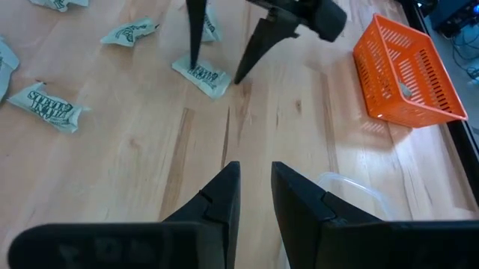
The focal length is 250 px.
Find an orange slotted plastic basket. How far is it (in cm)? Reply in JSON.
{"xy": [409, 63], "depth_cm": 38.0}
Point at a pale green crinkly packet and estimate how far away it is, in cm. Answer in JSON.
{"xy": [123, 36], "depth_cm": 23.2}
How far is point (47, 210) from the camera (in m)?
0.162
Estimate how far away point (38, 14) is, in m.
0.221
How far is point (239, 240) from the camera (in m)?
0.197
